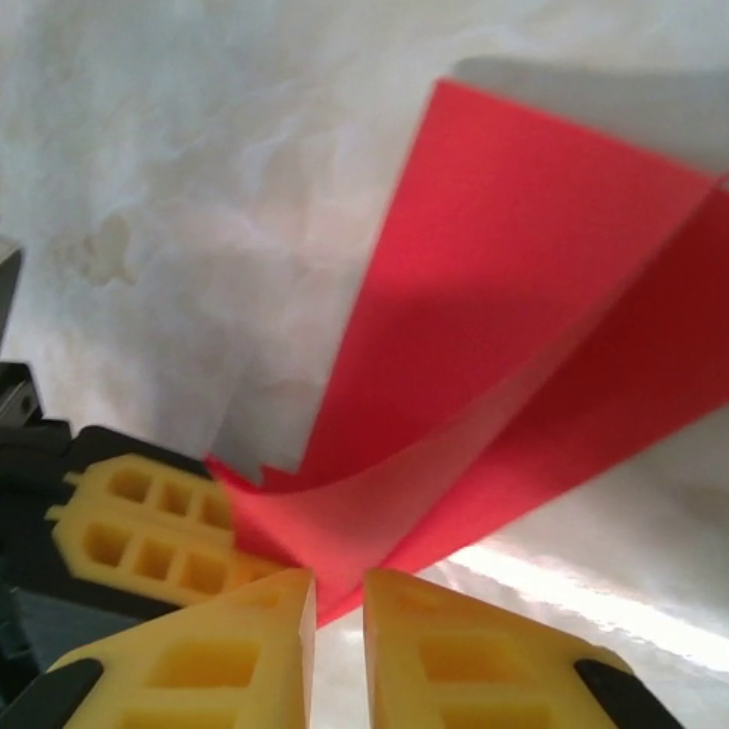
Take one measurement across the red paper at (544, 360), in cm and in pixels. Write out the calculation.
Actual size ≈ 9.0 cm
Endpoints: (427, 562), (663, 158)
Size in the image = √((663 − 427)² + (562 − 158)²) = 468 px
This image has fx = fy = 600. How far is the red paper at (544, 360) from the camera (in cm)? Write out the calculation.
Distance = focal length × actual size ÷ size in the image = 600 × 9.0 ÷ 468 = 11.5 cm
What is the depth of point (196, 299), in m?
0.19
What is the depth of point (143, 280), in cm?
21.3
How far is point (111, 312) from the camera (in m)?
0.23
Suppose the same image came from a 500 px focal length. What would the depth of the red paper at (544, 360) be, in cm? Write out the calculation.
Distance = focal length × actual size ÷ size in the image = 500 × 9.0 ÷ 468 = 9.6 cm
